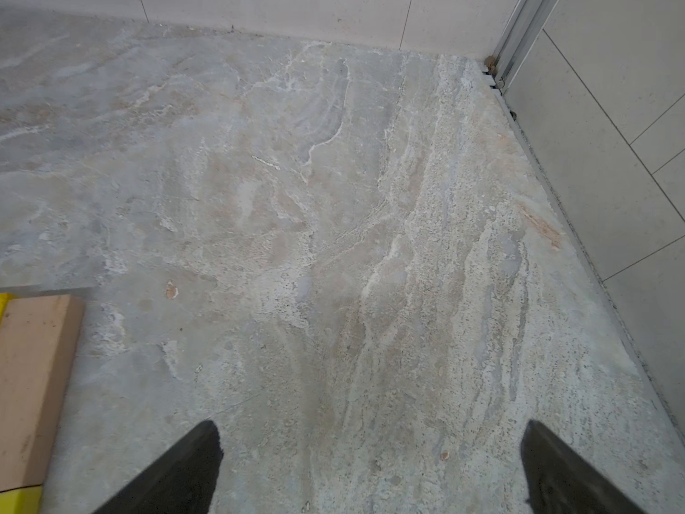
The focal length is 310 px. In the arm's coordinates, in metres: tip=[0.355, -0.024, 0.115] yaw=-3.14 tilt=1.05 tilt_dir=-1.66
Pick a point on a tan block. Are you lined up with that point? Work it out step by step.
Tan block: pixel (4, 449)
Going straight down, the gripper lands at: (337, 454)
Gap right in the picture ~ -0.164 m
Gap up in the picture ~ -0.002 m
Picture right, in the arm's axes = (cos(yaw), sin(yaw)) = (cos(-3.14), sin(-3.14)) = (-1.000, -0.002)
Picture up, in the arm's axes = (-sin(yaw), cos(yaw)) = (0.002, -1.000)
Move = gap right * picture right + gap up * picture up = -0.164 * (-1.000, -0.002) + (-0.002) * (0.002, -1.000) = (0.164, 0.002) m
New position = tip + move = (0.355, -0.024) + (0.164, 0.002) = (0.519, -0.022) m
Distance to move = sqrt(0.164**2 + 0.002**2) = 0.164 m
Lined up (within 0.02 m)? 0.164 >= 0.02, so no
